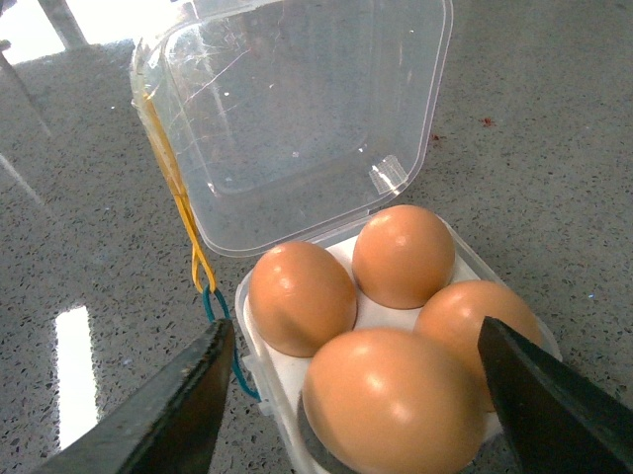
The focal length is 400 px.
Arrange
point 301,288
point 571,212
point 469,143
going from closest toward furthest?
point 301,288
point 571,212
point 469,143

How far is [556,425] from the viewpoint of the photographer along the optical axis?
73 mm

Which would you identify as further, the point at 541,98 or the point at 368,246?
the point at 541,98

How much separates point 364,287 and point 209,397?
92 millimetres

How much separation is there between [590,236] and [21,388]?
0.995ft

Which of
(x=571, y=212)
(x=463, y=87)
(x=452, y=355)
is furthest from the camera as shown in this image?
(x=463, y=87)

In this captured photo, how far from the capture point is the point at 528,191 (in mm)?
247

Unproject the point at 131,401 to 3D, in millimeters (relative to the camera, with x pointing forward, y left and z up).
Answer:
(68, 33, -28)

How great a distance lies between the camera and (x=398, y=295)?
0.503 feet

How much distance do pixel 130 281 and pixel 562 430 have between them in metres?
0.214

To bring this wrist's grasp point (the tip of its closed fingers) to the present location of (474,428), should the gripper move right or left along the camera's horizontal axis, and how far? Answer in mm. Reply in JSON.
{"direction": "right", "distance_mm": 32}

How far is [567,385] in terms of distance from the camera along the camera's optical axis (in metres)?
0.074

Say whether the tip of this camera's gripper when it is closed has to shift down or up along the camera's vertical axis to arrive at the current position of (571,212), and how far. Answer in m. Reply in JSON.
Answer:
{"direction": "up", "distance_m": 0.040}

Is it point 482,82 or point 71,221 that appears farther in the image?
point 482,82

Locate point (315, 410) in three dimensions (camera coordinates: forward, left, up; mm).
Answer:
(111, 1, -48)

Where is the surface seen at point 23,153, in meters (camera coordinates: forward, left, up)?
(0.328, 0.247, 0.074)

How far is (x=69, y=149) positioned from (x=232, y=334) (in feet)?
1.009

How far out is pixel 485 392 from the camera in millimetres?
110

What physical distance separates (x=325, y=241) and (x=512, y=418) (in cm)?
10.9

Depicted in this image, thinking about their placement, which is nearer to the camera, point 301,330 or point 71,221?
point 301,330

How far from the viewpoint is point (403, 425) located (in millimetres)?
95

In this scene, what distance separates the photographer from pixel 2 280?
23.3cm

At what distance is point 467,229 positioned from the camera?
230mm

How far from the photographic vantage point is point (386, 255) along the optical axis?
152mm

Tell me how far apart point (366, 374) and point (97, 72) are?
465 mm

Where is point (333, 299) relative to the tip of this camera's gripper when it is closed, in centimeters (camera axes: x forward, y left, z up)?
(4.3, 0.2, 0.1)

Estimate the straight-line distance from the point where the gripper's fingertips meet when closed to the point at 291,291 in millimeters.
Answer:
43
